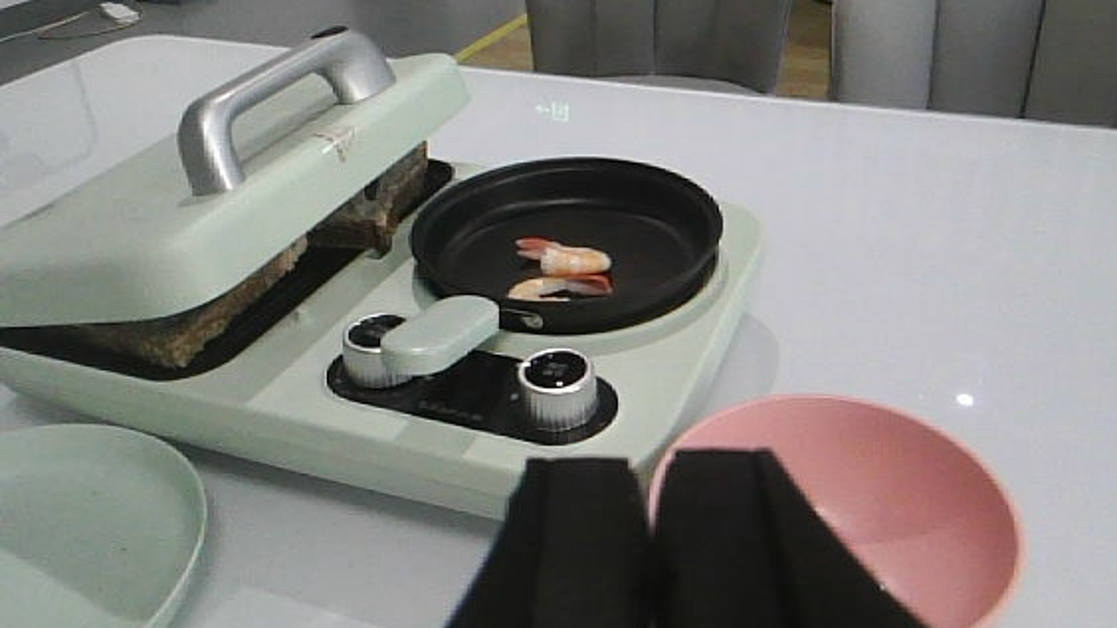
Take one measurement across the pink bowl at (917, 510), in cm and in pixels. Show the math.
Actual span ≈ 12.8 cm
Edges: (693, 428), (1019, 567)
Span in pixels = √((1019 - 693)² + (567 - 428)²) = 354 px
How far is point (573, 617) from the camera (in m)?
0.083
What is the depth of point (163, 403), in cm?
43.6
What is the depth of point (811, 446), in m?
0.422
